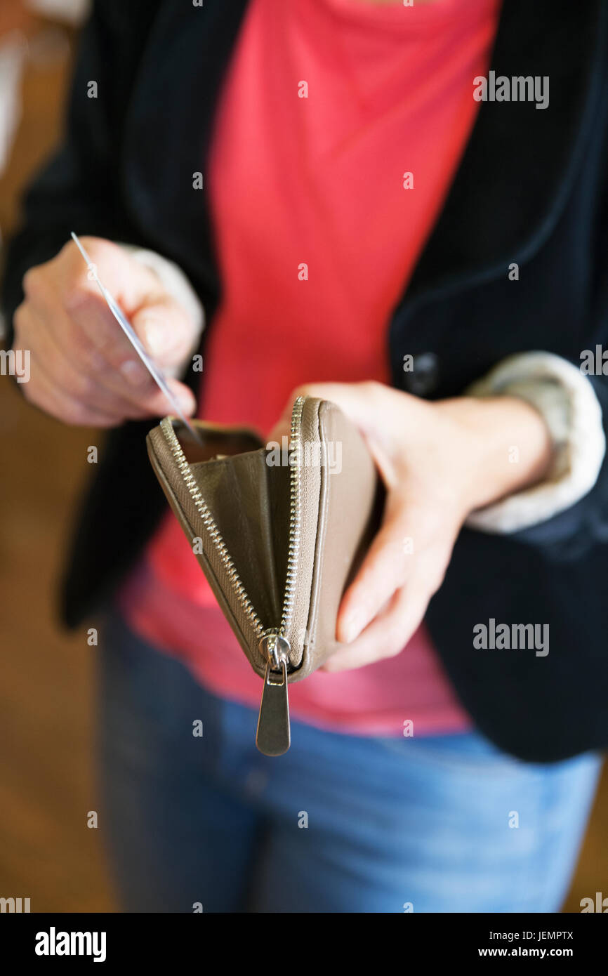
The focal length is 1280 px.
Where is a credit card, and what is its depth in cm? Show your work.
Location: (135, 342)
Opposite edges: (71, 232), (200, 443)
Size in pixels = √((200 − 71)² + (443 − 232)²) = 247 px
Actual size ≈ 9.7 cm
Depth = focal length × actual size ÷ size in pixels = 1280 × 9.7 ÷ 247 = 50.3 cm
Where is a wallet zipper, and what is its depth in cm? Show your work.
Location: (265, 636)
Opposite edges: (280, 753), (295, 402)
Size in pixels = √((295 − 280)² + (753 − 402)²) = 351 px
Actual size ≈ 13.3 cm
Depth = focal length × actual size ÷ size in pixels = 1280 × 13.3 ÷ 351 = 48.5 cm
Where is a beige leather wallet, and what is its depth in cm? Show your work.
Location: (273, 537)
Opposite edges: (255, 434), (288, 748)
Size in pixels = √((288 − 255)² + (748 − 434)²) = 316 px
Actual size ≈ 12.1 cm
Depth = focal length × actual size ÷ size in pixels = 1280 × 12.1 ÷ 316 = 49.0 cm
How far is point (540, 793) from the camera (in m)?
0.685
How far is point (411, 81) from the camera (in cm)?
60.8
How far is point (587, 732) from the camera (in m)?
0.655
